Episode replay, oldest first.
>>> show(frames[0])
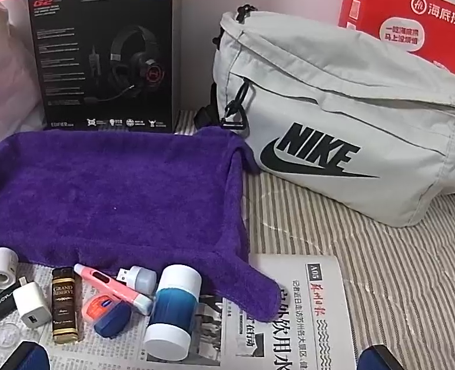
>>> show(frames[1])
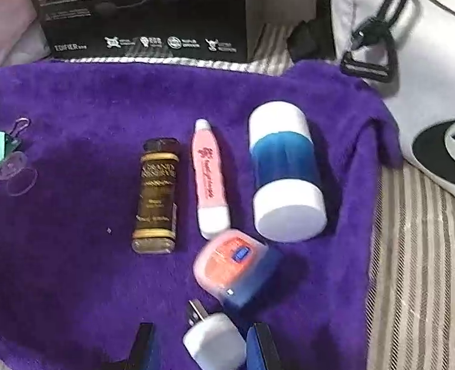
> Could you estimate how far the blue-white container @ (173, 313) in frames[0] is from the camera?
about 265 millimeters
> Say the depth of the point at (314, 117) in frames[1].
about 225 millimeters
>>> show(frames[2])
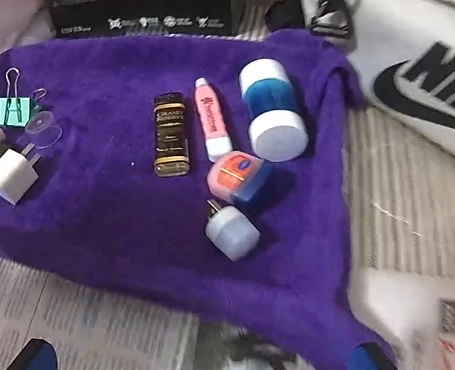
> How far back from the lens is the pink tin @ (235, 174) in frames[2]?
about 217 millimeters
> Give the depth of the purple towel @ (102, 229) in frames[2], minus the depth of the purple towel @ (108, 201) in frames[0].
-189 millimeters
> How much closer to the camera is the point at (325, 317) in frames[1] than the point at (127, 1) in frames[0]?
267 millimeters
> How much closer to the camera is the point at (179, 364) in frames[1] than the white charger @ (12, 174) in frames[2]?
71 millimeters
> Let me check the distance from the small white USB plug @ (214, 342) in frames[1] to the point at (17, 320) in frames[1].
about 116 millimeters
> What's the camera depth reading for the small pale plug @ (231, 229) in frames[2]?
about 193 millimeters
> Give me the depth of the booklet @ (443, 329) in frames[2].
about 169 millimeters
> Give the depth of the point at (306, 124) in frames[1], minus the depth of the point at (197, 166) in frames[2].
-39 millimeters
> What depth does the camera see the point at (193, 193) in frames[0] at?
about 430 millimeters
